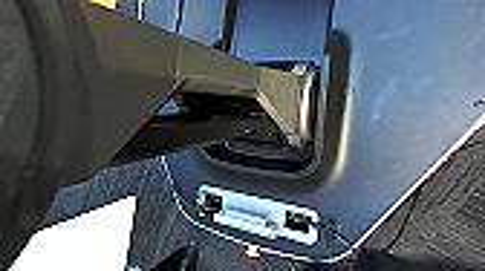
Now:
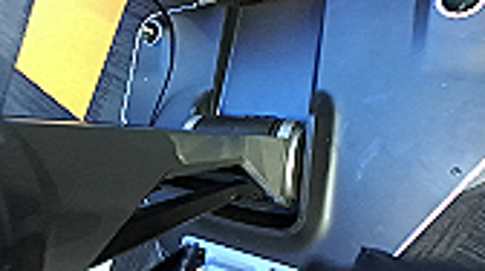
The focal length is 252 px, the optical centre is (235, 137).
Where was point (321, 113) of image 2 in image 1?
[336, 53]
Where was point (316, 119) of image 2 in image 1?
[330, 59]
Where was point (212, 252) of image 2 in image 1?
[228, 198]
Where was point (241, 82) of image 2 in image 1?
[251, 30]
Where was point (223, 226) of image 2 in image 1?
[239, 173]
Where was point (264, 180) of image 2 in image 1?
[278, 115]
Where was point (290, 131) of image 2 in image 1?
[304, 70]
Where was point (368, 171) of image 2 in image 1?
[385, 110]
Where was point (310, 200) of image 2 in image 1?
[324, 142]
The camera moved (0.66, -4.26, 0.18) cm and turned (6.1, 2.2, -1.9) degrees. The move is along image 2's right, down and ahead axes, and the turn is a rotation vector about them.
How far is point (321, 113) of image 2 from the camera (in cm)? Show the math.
Same point in image 1: (336, 53)
Lens distortion: small
With the camera's turn undone = (336, 53) rotated by (-6.1, -2.2, 1.9) degrees = (324, 86)
Shift in y = 86 - 113 = -27 px
Pixels from centre = 86 - 137 = -51 px
Depth = (focal length * move down - pixels from centre * move ahead) / shift = (252 * (-4.26) - (-51) * 0.18) / (-27) = (-1073.52 - (-9.18)) / (-27) = -1064.34 / (-27) = 39.4 cm
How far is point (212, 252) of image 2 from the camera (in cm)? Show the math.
Same point in image 1: (228, 198)
Lens distortion: small
With the camera's turn undone = (228, 198) rotated by (-6.1, -2.2, 1.9) degrees = (215, 227)
Shift in y = 227 - 252 = -25 px
Pixels from centre = 227 - 137 = 90 px
Depth = (focal length * move down - pixels from centre * move ahead) / shift = (252 * (-4.26) - 90 * 0.18) / (-25) = (-1073.52 - 16.2) / (-25) = -1089.72 / (-25) = 43.6 cm
